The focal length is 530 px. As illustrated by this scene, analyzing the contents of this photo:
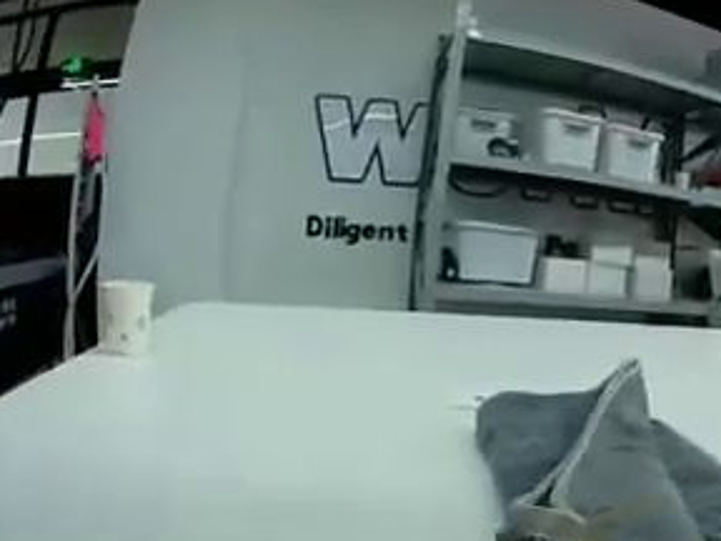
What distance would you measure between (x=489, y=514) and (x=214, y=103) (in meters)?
2.631

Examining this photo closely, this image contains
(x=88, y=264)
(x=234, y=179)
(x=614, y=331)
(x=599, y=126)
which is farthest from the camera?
(x=234, y=179)

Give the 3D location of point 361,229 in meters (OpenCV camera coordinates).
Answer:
(0.002, -0.211, 2.748)

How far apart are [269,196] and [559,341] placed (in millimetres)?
2097

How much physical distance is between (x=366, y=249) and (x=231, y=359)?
2.141 m

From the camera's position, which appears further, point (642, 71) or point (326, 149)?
point (326, 149)

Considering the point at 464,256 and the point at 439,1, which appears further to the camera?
the point at 439,1

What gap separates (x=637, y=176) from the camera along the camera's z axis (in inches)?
84.95

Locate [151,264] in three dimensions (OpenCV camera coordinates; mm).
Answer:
(-1072, -56, 2550)

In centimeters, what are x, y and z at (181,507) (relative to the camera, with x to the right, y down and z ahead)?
(-11.4, 13.0, 28.0)

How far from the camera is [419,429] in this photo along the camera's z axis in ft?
1.390

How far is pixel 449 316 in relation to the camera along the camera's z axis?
104.5cm

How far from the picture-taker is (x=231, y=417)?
43.5cm

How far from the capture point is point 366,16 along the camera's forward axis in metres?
2.685

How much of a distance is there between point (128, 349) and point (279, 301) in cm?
213.4

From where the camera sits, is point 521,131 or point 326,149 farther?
point 326,149

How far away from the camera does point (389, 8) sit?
2694 mm

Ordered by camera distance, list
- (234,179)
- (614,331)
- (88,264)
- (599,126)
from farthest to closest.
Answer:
1. (234,179)
2. (88,264)
3. (599,126)
4. (614,331)

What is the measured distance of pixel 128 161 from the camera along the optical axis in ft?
8.203

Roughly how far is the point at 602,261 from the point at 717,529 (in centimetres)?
247.5

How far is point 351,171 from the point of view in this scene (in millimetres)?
2731

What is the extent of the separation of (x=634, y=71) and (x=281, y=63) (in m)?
1.765

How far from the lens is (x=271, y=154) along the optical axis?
2685mm
